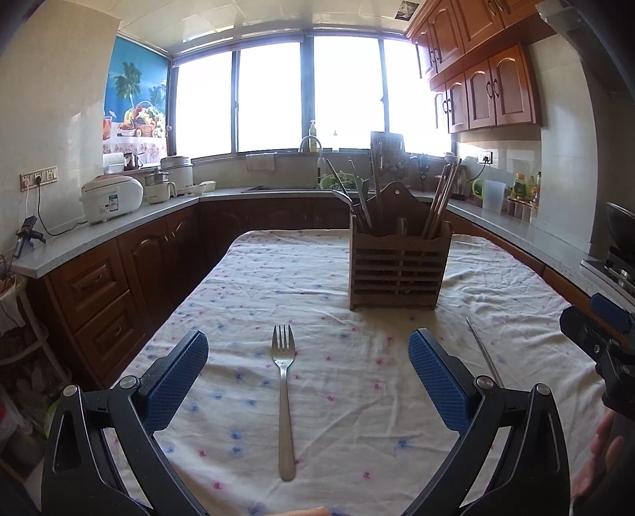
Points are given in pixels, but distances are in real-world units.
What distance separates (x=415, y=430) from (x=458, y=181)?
1.520 meters

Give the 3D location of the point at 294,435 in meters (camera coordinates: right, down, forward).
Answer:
(-0.009, 0.150, 0.172)

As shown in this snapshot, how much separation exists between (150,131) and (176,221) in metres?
1.175

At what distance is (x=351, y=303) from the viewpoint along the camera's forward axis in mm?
355

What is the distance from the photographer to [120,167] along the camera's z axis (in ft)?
4.021

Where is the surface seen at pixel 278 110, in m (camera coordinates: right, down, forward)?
(-0.236, -1.287, 1.822)

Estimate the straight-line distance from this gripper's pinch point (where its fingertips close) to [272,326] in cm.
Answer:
20.2

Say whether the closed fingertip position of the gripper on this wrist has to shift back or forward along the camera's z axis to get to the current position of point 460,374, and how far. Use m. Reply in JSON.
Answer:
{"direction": "back", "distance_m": 0.063}

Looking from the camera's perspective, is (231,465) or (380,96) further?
(380,96)

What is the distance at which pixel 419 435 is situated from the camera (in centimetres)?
15.9

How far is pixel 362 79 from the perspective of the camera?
1.639m

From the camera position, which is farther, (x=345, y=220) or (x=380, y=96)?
(x=380, y=96)

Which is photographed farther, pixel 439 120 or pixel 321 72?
pixel 321 72

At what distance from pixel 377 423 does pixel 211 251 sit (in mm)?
1514

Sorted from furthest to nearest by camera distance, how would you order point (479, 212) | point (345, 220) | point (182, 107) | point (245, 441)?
point (182, 107), point (345, 220), point (479, 212), point (245, 441)

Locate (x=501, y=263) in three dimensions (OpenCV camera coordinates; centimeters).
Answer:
(51.0, 0.7, 48.8)

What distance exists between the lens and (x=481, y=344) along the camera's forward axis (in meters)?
0.253

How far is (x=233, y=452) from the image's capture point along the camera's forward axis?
5.95 inches

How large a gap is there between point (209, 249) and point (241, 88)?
149.6cm

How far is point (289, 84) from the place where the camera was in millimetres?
1721

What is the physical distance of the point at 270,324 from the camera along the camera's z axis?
323mm

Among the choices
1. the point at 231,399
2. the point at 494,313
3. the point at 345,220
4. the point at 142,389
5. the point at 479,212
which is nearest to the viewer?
the point at 142,389

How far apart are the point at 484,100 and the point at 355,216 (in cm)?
135.4

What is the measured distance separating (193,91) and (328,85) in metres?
1.285

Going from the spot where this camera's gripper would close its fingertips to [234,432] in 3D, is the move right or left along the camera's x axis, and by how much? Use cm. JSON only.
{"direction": "left", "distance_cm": 6.2}

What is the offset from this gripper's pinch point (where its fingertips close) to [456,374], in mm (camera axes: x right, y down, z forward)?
(54, 5, -63)

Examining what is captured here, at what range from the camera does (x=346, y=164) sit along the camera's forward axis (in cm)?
174.4
